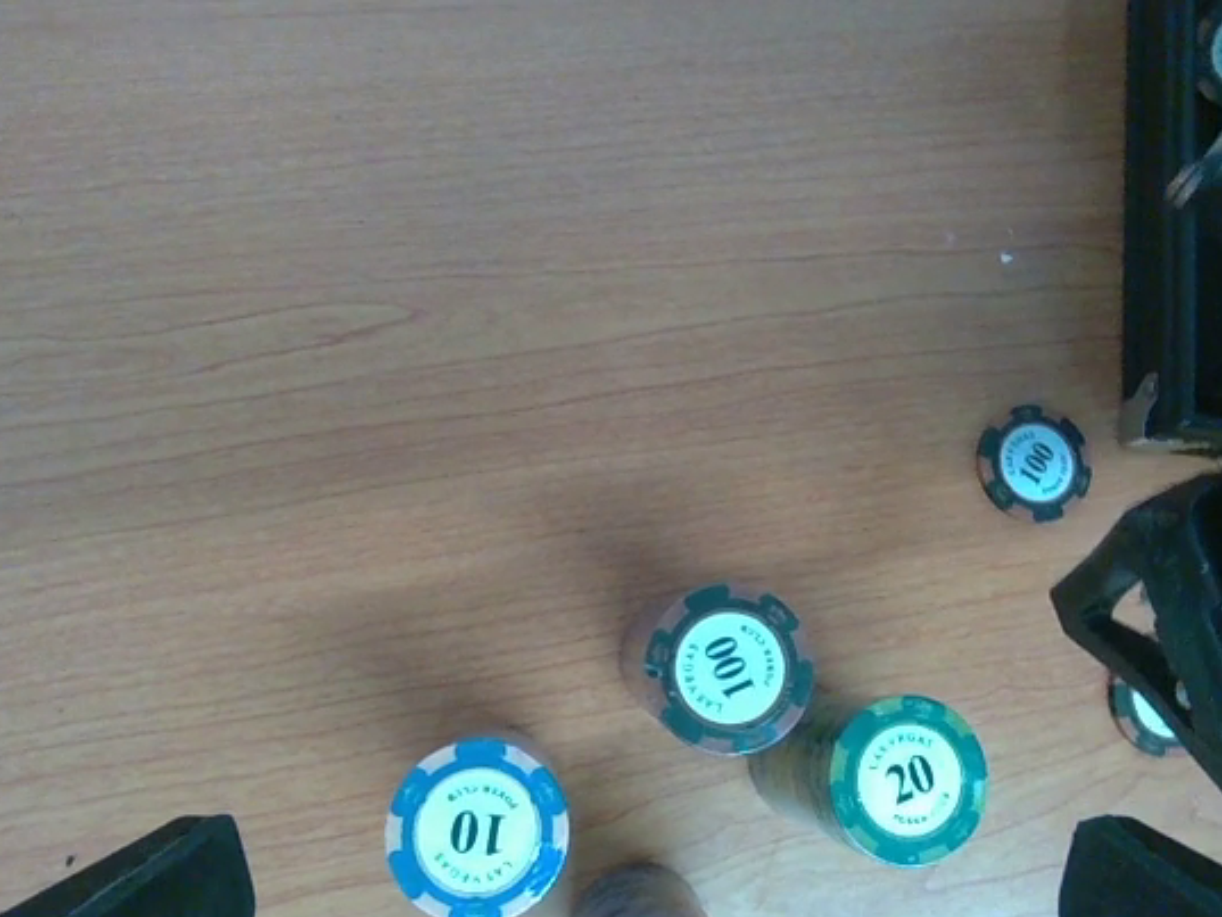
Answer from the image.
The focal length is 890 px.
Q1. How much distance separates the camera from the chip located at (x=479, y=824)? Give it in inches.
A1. 7.6

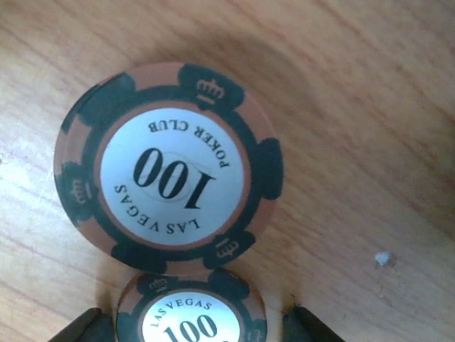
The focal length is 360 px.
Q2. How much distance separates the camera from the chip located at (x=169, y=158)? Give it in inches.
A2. 2.5

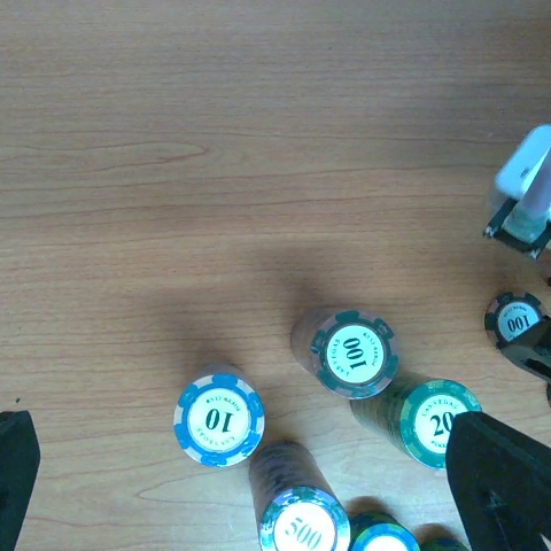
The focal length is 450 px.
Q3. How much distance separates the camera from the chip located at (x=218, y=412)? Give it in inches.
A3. 7.7

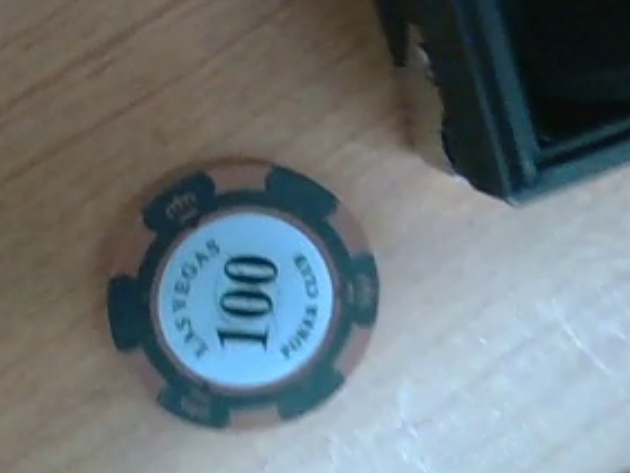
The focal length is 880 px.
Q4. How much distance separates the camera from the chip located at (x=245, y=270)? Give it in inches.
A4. 5.0

